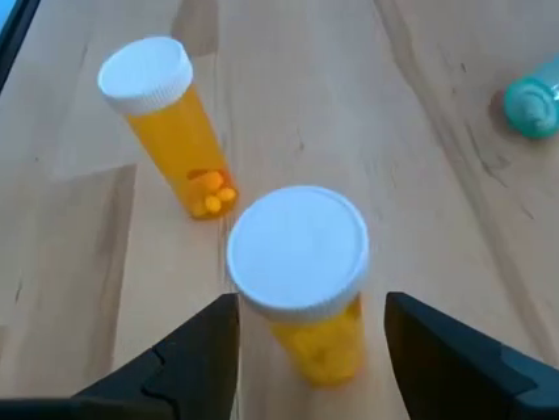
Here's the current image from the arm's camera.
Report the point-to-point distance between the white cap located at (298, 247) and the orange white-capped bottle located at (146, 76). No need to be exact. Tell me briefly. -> Roughly 7 centimeters in a straight line.
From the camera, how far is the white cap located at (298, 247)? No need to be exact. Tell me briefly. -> I'd say 8 centimeters.
